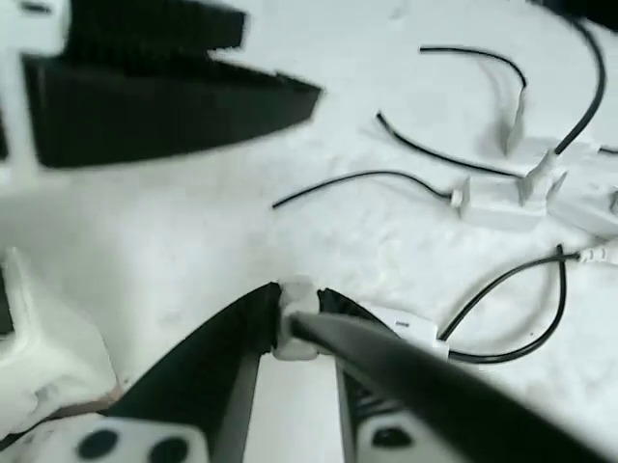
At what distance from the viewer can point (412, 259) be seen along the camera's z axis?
0.918 ft

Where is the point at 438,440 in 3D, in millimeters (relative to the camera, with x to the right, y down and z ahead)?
(20, 32, 66)

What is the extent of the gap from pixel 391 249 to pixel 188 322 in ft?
0.442

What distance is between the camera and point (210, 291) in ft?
0.885

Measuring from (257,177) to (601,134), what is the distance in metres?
0.261

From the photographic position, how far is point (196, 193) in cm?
32.1

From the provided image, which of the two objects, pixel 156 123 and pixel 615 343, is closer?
pixel 156 123

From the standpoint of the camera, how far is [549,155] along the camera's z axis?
251 millimetres

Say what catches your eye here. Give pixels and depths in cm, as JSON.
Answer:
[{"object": "white plug", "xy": [297, 349], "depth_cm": 12.8}]

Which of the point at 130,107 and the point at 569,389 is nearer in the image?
the point at 130,107

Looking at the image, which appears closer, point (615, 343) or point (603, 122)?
point (615, 343)

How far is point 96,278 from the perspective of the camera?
27.7cm

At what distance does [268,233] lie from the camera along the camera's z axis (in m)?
0.296

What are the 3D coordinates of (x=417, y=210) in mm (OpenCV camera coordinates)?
(79, -10, 304)

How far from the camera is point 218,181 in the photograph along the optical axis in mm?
328

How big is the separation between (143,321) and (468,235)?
0.210 metres

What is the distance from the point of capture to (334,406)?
0.230 metres

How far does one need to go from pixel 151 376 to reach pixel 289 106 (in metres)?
0.119
